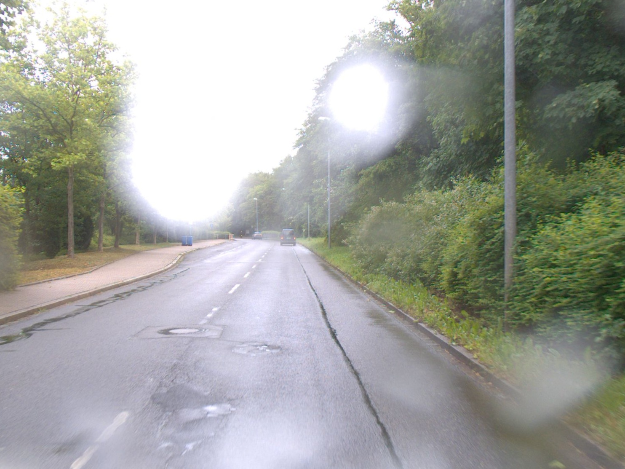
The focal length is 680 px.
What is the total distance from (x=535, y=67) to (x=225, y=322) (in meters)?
6.74

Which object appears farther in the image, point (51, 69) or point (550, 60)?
point (51, 69)

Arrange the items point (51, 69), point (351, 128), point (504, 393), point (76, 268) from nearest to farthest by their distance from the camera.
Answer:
point (504, 393) → point (76, 268) → point (51, 69) → point (351, 128)

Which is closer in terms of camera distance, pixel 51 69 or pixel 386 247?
pixel 386 247

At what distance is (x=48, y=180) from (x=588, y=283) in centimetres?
2724

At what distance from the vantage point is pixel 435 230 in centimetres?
1390

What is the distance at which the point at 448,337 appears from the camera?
961 centimetres

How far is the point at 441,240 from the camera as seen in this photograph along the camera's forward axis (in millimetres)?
13557

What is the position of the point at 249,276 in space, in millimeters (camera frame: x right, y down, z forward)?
(-2119, 1345, 23027)

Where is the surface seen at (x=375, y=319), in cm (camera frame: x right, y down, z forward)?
(111, 142, 1198)

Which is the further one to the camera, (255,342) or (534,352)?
(255,342)

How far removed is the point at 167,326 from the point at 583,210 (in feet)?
21.2

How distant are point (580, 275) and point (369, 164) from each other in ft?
111

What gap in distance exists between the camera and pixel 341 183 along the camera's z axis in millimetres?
48773

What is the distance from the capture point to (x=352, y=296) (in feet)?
53.1

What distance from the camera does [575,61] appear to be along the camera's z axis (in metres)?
11.9

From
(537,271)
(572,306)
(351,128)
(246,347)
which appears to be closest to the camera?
(572,306)

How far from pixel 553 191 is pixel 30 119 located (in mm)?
25764

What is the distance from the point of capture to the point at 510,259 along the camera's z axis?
29.0ft

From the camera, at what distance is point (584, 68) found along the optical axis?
1317cm

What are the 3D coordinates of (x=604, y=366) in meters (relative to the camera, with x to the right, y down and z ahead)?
(2.78, 1.20, 6.53)

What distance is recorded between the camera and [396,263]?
57.4ft

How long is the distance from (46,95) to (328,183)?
959 inches
